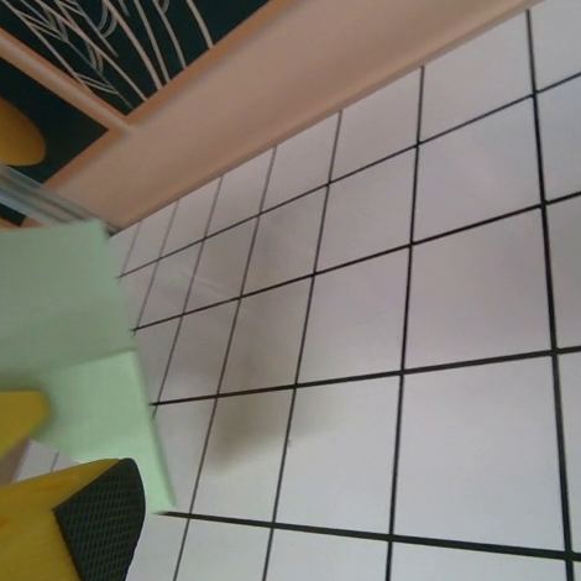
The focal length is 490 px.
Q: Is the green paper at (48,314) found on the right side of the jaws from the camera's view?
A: nope
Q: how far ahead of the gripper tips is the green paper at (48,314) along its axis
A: approx. 16.6 cm
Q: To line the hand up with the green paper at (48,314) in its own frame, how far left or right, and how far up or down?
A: 17.7 cm to the left, then 5.3 cm down
